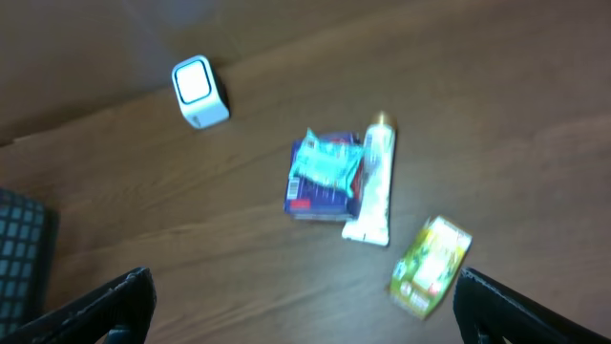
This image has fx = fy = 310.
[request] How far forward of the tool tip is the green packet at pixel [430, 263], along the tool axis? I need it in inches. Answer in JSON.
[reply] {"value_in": 10.2}
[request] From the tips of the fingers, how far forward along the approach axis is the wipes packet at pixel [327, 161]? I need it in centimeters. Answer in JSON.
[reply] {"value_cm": 36.8}
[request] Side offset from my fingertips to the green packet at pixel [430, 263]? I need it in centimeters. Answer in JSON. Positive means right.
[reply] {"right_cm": 17.1}
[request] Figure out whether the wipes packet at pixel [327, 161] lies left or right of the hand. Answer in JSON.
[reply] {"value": "right"}
